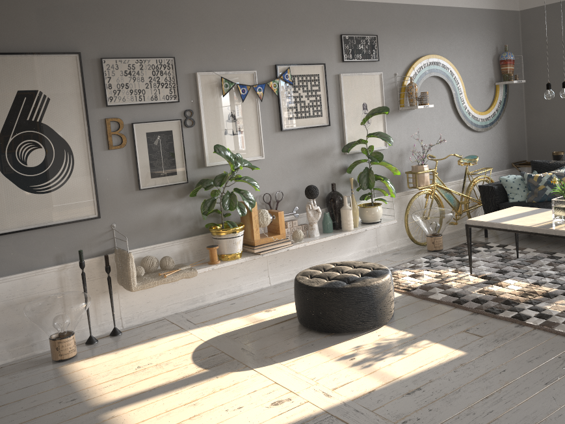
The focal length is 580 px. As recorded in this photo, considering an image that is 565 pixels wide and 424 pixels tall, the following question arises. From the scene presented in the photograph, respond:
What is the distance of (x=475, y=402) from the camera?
2.97 m

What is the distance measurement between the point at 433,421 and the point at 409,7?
4.64 metres

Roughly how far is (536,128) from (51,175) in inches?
235

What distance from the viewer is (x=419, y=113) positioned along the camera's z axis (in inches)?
248

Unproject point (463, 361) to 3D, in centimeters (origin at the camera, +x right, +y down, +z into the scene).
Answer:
(106, 88, 342)

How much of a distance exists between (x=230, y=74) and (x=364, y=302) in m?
2.27

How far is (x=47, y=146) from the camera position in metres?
4.13

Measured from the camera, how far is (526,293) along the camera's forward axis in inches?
173

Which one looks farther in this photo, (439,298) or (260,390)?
(439,298)

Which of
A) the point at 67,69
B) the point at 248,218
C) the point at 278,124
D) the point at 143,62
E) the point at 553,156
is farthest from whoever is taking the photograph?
the point at 553,156

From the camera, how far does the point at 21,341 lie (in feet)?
13.8

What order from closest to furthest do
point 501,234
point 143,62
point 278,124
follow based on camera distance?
point 143,62 → point 278,124 → point 501,234

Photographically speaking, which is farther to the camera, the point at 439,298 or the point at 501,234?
the point at 501,234

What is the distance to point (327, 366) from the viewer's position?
3.55m

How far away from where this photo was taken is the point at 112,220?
176 inches

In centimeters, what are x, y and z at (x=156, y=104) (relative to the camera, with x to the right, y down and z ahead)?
(-101, -86, 458)

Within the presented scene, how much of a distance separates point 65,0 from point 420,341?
3442mm

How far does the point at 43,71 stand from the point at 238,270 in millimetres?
2270

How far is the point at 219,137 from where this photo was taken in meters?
4.90

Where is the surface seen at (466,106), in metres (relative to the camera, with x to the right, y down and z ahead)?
(2.19, -1.25, 6.70)

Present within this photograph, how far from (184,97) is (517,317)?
3025 mm

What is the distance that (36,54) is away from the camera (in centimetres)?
402

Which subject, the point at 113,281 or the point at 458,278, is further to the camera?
the point at 458,278
